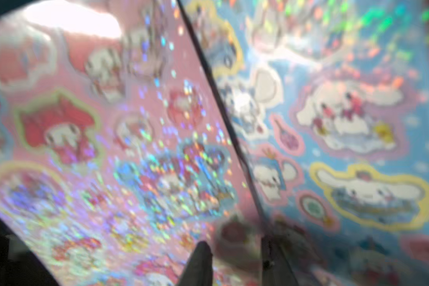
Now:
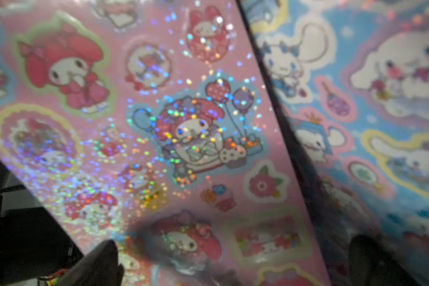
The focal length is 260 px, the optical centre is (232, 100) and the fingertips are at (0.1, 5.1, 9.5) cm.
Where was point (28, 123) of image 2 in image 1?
[22, 178]
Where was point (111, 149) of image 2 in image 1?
[97, 199]
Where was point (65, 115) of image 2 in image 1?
[57, 170]
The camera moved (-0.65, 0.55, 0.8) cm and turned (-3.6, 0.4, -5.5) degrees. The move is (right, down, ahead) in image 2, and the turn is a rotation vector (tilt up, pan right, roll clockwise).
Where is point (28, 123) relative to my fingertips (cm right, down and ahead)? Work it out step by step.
Same point in image 1: (22, 178)
Lens distortion: small, but non-square pixels can throw off triangulation
Depth ≈ 7.9 cm
Right of the camera = (x - centre x) · depth / focal length = (28 - 232) · 7.9 / 260 = -6.2 cm
Down from the camera = (y - centre y) · depth / focal length = (123 - 100) · 7.9 / 260 = 0.7 cm
From the fingertips = (right, down, depth) - fingertips = (-6.2, 0.7, 7.9) - (0.1, 5.1, 9.5) = (-6.3, -4.4, -1.6) cm
Between the fingers? no
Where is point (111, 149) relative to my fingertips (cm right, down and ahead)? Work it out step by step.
Same point in image 1: (97, 199)
Lens distortion: small, but non-square pixels can throw off triangulation
Depth ≈ 8.2 cm
Right of the camera ≈ -3.8 cm
Down from the camera ≈ 1.4 cm
From the fingertips = (right, down, depth) - fingertips = (-3.8, 1.4, 8.2) - (0.1, 5.1, 9.5) = (-3.9, -3.7, -1.3) cm
Between the fingers? no
